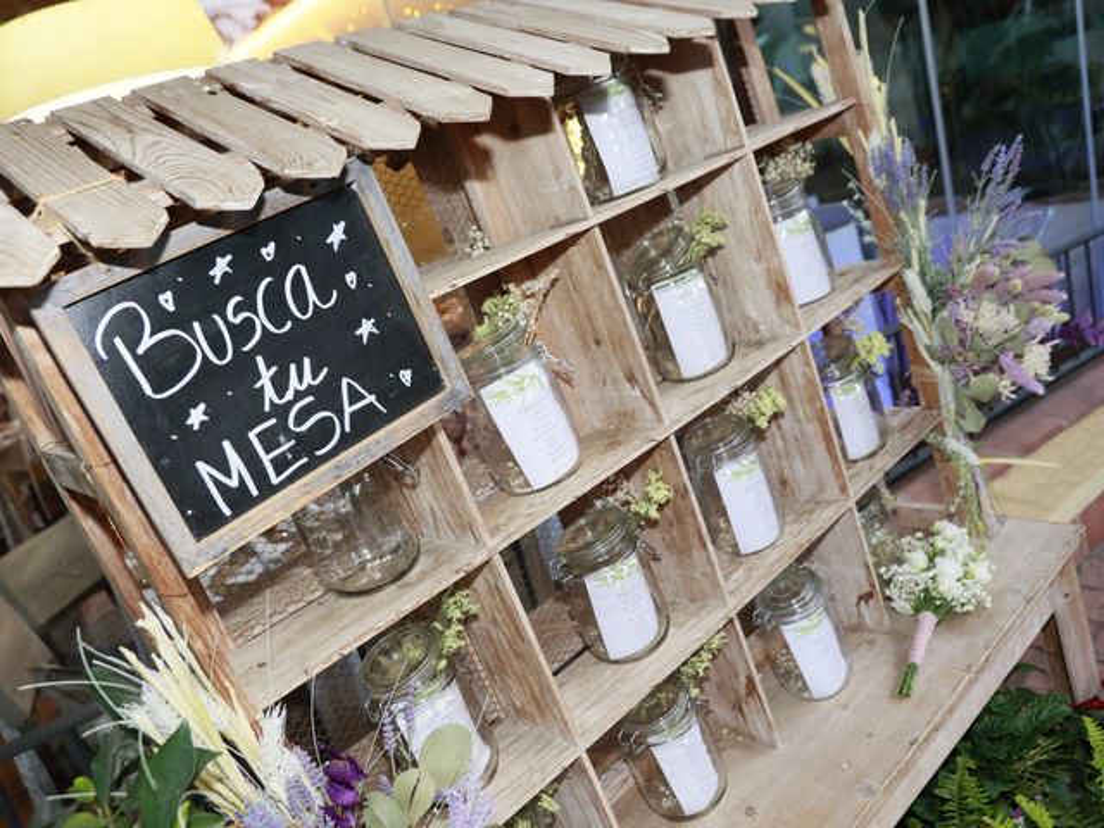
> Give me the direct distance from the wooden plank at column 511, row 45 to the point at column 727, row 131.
0.34 m
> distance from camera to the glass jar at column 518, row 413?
1.49 m
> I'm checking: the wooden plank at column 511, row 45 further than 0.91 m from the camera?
yes
